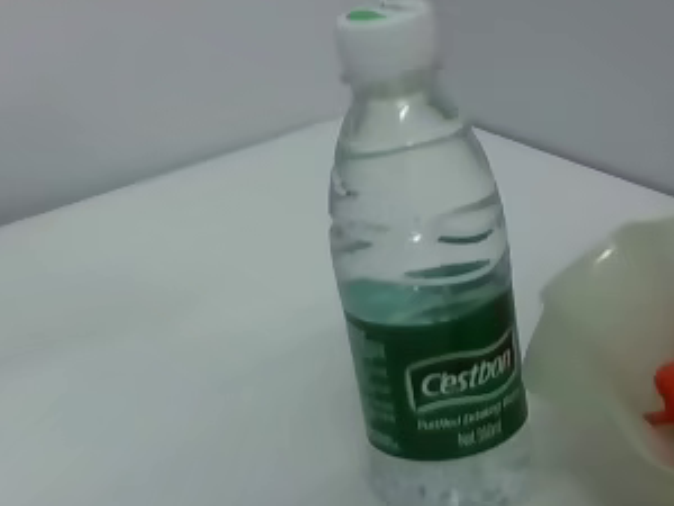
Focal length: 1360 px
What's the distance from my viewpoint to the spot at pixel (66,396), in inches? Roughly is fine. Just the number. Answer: 24
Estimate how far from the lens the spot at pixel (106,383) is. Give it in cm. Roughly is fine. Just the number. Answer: 63
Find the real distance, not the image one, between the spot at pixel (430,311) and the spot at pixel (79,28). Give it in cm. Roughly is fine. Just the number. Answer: 49
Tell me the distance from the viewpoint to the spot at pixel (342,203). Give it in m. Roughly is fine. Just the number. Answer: 0.46
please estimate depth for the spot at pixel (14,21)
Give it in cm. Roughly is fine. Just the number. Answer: 86
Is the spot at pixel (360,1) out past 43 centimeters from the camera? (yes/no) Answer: Yes.
